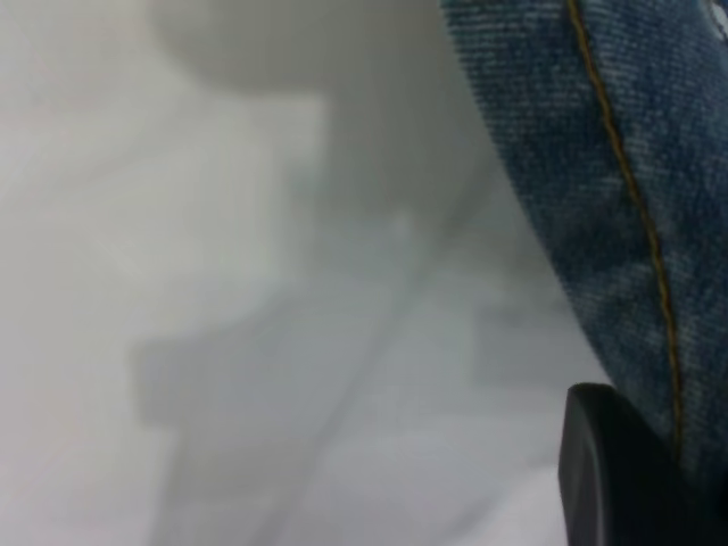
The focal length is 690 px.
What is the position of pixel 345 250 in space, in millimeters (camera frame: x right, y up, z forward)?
(-6, 7, 156)

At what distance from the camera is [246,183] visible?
0.488 ft

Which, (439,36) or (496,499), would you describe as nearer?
(439,36)

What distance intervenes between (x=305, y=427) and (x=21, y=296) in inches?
2.75

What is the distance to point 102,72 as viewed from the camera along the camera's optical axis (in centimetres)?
13.9

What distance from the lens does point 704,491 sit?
0.308 feet

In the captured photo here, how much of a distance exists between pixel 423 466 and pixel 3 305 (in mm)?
104

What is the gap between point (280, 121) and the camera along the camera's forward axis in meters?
0.145

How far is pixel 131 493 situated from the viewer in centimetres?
17.0

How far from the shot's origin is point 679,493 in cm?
9.2

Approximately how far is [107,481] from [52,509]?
0.015m

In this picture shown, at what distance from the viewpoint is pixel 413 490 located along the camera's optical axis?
179mm

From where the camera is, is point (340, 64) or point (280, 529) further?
point (280, 529)

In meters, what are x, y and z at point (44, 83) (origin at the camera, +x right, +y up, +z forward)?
(-0.064, 0.039, 0.138)

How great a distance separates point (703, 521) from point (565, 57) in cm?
8.3

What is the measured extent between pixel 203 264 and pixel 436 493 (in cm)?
8.3

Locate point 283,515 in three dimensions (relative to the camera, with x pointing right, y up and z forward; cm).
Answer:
(-2.2, -5.9, 17.7)

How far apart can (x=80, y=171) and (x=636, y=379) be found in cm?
11.6

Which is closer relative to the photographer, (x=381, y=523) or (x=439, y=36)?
(x=439, y=36)

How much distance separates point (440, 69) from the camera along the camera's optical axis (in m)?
0.146

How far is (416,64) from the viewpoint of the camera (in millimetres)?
146
